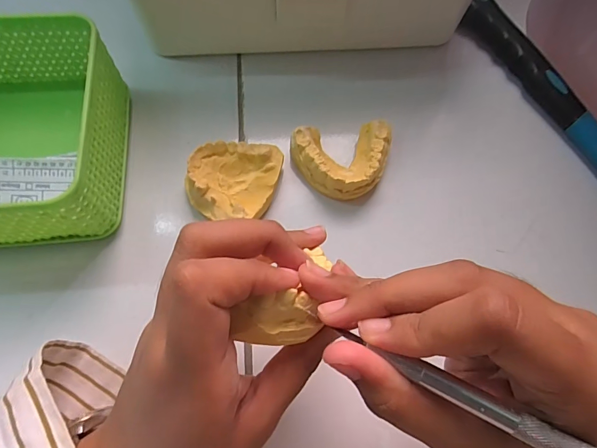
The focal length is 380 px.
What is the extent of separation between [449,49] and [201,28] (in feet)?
0.664

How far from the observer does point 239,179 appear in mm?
268

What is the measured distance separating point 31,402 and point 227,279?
0.404ft

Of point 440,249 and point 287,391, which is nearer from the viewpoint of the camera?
point 287,391

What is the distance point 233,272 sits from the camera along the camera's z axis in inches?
4.88

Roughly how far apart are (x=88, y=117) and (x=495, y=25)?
309mm

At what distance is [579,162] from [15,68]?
41.2 cm

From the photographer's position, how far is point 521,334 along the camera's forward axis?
0.331 ft

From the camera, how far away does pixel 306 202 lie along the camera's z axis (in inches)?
10.77

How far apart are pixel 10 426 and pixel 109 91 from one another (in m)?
0.194

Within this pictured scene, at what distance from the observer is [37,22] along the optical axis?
0.239 m

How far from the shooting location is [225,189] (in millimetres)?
262

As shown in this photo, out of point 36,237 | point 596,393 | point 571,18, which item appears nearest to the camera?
point 596,393

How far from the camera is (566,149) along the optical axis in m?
0.285

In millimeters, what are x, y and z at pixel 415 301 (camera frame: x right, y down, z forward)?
(38, 25, 123)

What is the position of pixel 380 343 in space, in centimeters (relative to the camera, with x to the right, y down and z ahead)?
(2.6, 3.8, 12.2)

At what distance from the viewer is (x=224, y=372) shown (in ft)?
0.413

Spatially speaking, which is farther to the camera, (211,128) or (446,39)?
(446,39)

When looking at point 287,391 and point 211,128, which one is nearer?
point 287,391

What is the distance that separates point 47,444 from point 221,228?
0.395 feet

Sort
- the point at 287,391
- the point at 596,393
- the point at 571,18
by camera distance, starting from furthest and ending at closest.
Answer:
the point at 571,18
the point at 287,391
the point at 596,393

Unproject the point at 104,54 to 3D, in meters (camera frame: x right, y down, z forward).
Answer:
(-0.125, -0.109, 0.246)

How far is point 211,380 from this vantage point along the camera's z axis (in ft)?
0.402
